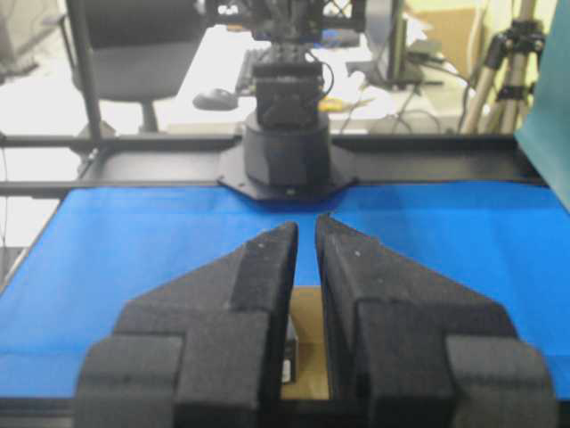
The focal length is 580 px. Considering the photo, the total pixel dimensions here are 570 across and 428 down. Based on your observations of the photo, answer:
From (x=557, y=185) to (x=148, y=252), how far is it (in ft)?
1.479

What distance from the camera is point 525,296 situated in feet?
1.644

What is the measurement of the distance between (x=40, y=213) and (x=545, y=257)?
1.945 ft

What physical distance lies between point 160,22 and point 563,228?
165.5cm

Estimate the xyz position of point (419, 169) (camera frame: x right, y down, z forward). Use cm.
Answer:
(17.3, -6.5, 72.3)

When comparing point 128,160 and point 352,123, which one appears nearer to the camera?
point 128,160

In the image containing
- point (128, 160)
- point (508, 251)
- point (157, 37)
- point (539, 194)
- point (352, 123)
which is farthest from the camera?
point (157, 37)

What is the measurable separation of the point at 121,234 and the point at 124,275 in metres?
0.074

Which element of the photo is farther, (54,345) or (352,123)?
(352,123)

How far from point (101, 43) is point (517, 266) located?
5.692 ft

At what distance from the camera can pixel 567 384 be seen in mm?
416

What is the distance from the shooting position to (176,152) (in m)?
0.789

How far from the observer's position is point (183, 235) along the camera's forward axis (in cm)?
60.9

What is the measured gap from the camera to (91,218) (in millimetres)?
642

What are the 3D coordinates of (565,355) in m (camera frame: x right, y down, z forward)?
(0.215, 0.101, 0.438)

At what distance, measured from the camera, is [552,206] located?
0.639 meters

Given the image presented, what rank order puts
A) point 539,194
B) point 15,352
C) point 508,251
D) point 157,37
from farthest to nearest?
point 157,37 > point 539,194 > point 508,251 > point 15,352

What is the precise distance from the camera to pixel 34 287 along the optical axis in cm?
53.8

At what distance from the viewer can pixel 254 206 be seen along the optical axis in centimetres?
66.1

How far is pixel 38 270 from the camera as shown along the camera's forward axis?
1.841 ft

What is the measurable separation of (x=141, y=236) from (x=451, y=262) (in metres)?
0.314

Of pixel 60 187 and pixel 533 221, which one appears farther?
pixel 60 187

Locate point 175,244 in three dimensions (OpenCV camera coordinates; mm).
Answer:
(-109, 23, 596)
